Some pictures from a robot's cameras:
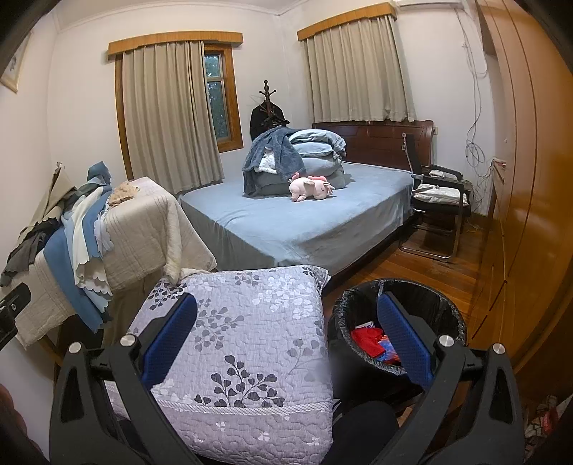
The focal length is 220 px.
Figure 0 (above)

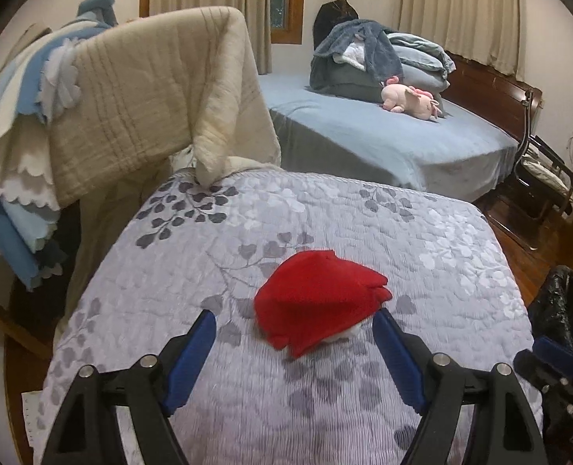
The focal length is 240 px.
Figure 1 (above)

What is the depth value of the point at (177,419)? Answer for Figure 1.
approximately 0.4 feet
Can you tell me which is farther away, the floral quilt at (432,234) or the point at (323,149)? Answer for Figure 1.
the point at (323,149)
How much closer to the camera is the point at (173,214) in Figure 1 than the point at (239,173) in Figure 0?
8.8 feet
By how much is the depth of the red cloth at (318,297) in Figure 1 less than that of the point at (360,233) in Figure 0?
3.8 feet
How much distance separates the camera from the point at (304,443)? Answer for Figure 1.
approximately 0.4 feet
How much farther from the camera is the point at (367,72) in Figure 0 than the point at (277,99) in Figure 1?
3.1 feet
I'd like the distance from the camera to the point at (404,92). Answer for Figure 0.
approximately 5.9 feet
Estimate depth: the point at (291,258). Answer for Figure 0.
approximately 3.1 feet
